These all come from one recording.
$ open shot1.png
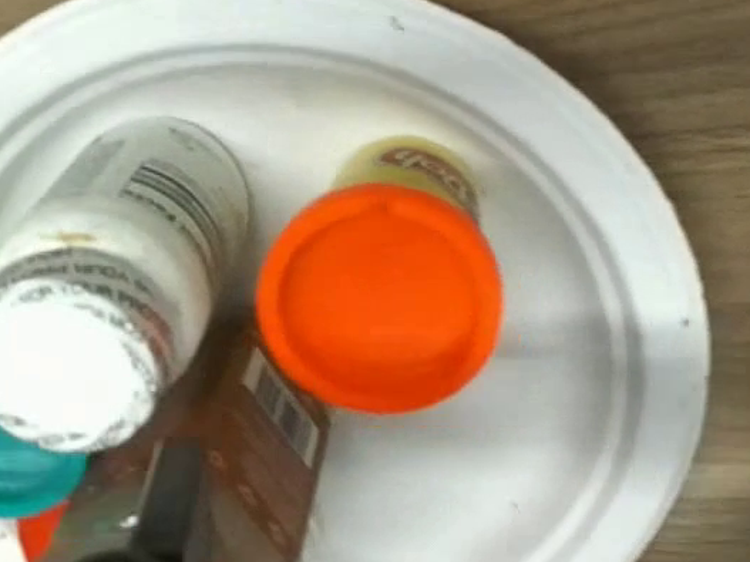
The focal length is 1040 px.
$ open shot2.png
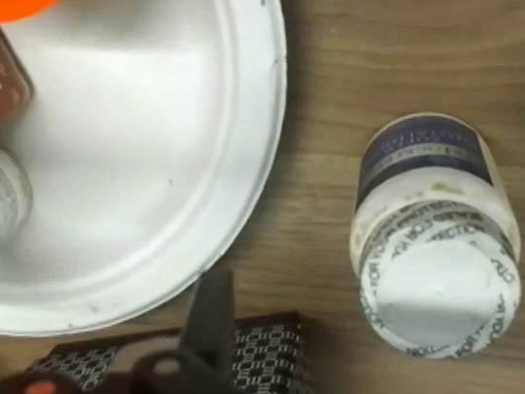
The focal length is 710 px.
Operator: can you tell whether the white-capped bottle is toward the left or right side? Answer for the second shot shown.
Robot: right
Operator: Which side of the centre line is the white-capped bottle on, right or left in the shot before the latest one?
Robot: left
